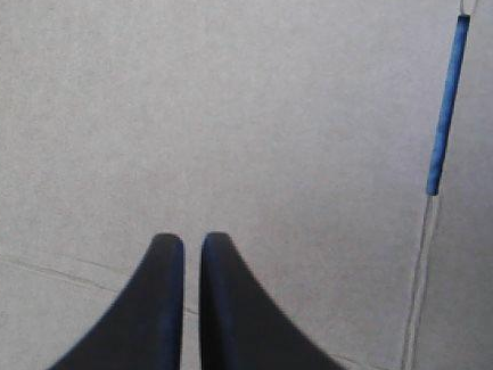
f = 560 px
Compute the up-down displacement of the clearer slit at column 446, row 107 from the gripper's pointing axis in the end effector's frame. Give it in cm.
up 1.1 cm
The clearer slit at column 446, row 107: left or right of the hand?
right
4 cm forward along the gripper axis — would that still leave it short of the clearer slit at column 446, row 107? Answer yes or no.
yes
